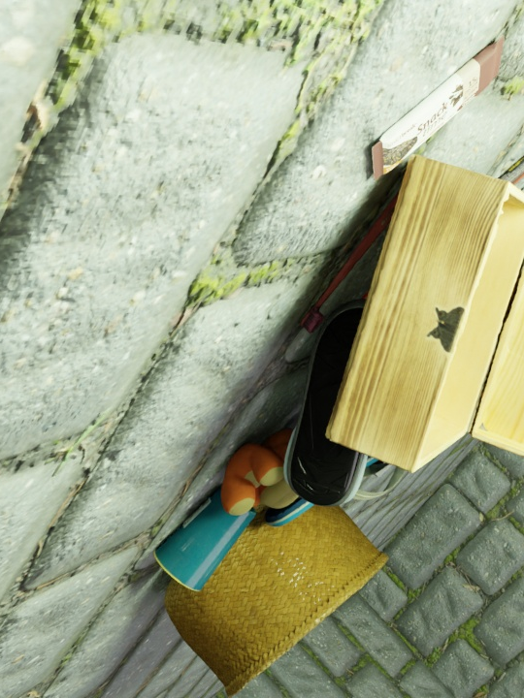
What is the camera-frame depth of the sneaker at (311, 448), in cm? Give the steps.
Edges: (339, 308), (338, 504)
Actual size across the line of sight ≈ 23.4 cm
Size in the image = √((339 − 338)² + (504 − 308)²) = 196 px
Focal length ≈ 890 px
Distance from the camera = focal length × actual size / size in the image = 890 × 23.4 / 196 = 106.3 cm
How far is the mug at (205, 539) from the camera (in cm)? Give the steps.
Edges: (219, 489), (161, 568)
Actual size across the line of sight ≈ 12.5 cm
Size in the image = √((219 − 161)² + (568 − 489)²) = 98 px
Distance from the camera = focal length × actual size / size in the image = 890 × 12.5 / 98 = 113.5 cm
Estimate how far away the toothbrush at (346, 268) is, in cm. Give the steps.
Edges: (397, 196), (305, 330)
Actual size across the line of sight ≈ 16.3 cm
Size in the image = √((397 − 305)² + (330 − 196)²) = 163 px
Distance from the camera = focal length × actual size / size in the image = 890 × 16.3 / 163 = 89.0 cm
